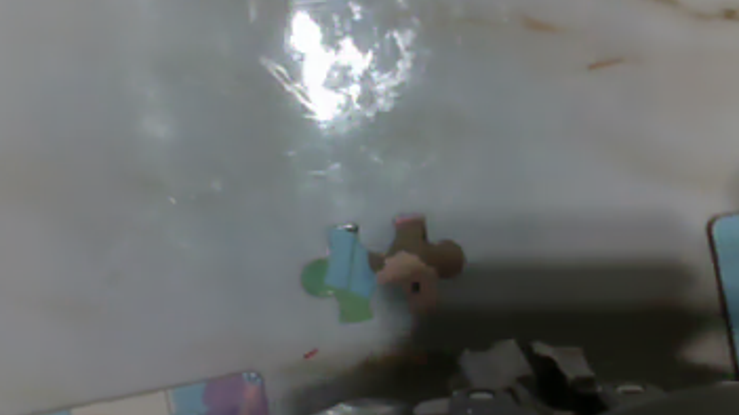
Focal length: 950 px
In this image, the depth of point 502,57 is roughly 0.301 m.
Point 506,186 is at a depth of 0.303 m.
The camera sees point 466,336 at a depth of 0.305 m.
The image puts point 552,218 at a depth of 0.303 m.
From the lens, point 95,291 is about 0.304 m away.
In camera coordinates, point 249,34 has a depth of 0.301 m.
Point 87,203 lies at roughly 0.303 m from the camera.
